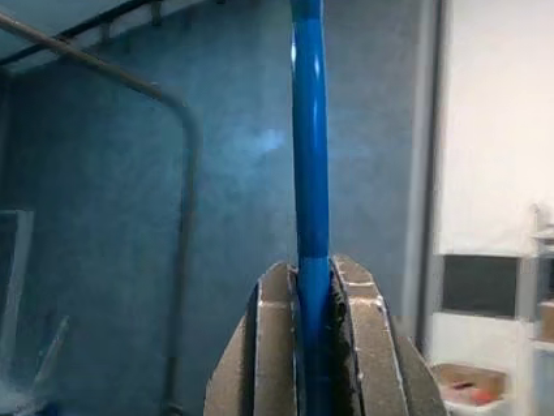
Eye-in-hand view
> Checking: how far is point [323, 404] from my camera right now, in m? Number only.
0.080
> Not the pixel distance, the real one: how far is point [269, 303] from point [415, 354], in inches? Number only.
1.0
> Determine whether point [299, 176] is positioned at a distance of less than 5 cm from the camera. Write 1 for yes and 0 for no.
0
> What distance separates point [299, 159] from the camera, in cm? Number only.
9.4
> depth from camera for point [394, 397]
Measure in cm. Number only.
6.9
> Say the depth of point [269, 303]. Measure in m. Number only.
0.088
